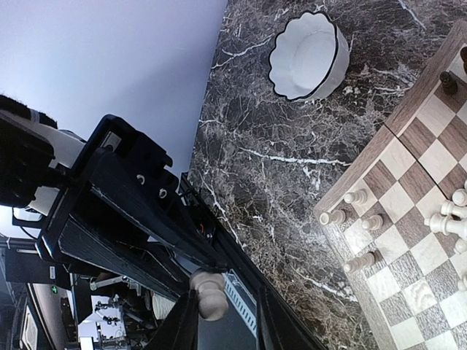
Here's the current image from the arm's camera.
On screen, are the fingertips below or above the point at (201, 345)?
In the image, the fingertips are above the point at (201, 345).
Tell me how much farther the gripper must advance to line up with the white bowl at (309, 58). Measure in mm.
Something like 320 millimetres.
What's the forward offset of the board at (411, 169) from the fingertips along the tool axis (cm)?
The board at (411, 169) is 11.6 centimetres ahead.
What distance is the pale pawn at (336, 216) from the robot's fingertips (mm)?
roughly 206 millimetres
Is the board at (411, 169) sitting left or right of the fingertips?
I'd say right.
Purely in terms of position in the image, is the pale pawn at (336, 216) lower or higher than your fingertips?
The pale pawn at (336, 216) is higher in the image.
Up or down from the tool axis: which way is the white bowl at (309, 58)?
To aim directly at the white bowl at (309, 58), the end effector must shift, in its own frame, up.
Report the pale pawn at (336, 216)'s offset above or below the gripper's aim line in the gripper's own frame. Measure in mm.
For the arm to point straight at the pale pawn at (336, 216), its up/down shift in the end effector's frame is 66 millimetres down.
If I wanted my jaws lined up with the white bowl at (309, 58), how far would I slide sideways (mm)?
For the white bowl at (309, 58): 123 millimetres to the right.
